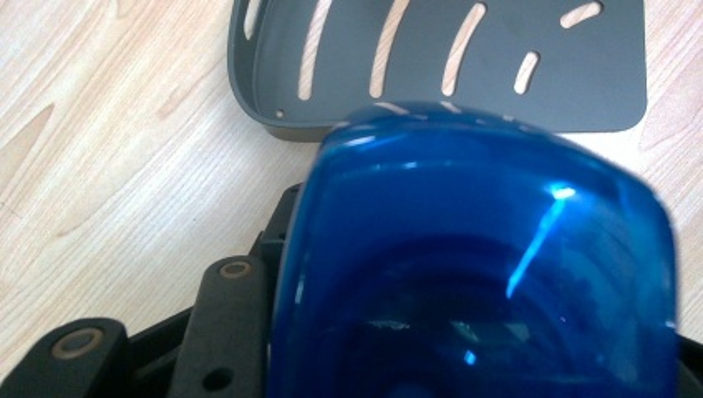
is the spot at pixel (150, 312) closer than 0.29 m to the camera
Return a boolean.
true
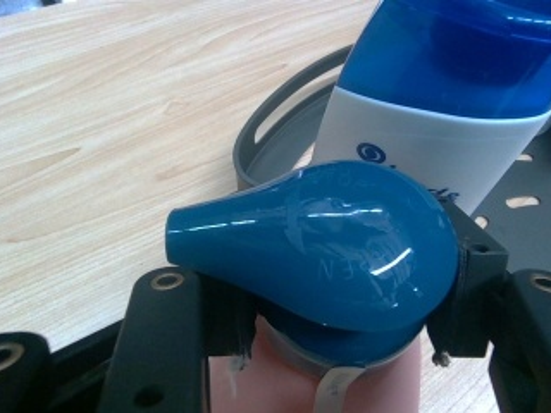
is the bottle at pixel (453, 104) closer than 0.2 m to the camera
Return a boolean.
true
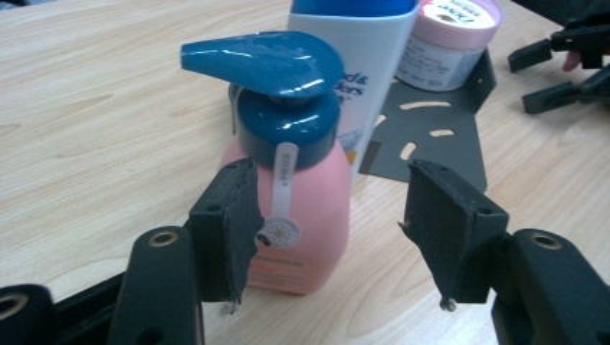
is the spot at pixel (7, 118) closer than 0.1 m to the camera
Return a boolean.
false
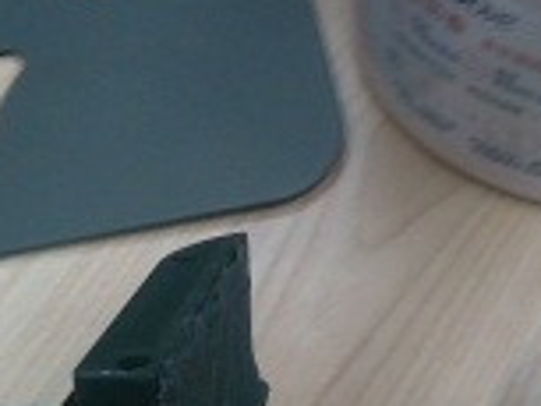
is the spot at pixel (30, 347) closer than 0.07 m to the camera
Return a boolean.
false
